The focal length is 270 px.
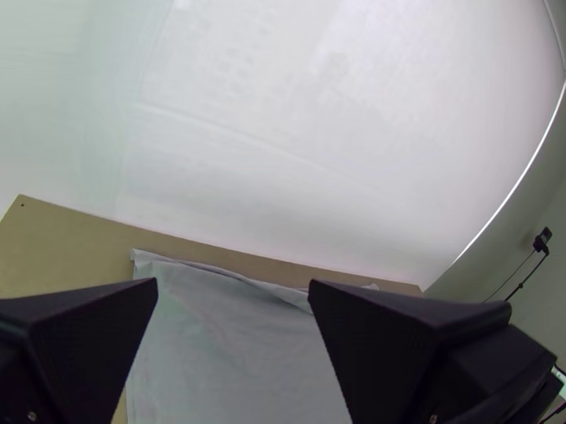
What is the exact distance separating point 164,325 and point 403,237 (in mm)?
683

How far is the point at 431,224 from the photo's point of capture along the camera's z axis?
772mm

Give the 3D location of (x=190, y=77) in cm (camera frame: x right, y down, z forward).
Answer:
(-12.9, -20.3, 35.1)

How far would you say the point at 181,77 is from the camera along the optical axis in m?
0.35

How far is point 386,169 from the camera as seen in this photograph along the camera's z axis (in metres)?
0.58

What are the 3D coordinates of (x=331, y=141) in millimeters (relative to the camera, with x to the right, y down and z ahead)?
(93, -130, 494)

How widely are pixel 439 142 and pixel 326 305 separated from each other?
2.069ft

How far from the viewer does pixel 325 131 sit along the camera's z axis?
1.569 feet

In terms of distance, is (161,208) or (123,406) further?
(161,208)

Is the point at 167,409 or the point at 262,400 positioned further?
the point at 262,400

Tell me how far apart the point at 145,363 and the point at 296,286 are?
358mm

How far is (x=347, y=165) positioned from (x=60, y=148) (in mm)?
543

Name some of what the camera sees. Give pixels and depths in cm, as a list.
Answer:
- shirt (229,353): 37.2 cm

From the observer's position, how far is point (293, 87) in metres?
0.41

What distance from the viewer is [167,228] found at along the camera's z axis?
20.00 inches

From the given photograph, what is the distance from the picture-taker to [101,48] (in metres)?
0.27

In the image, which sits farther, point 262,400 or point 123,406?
point 262,400

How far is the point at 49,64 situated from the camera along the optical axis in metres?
0.25
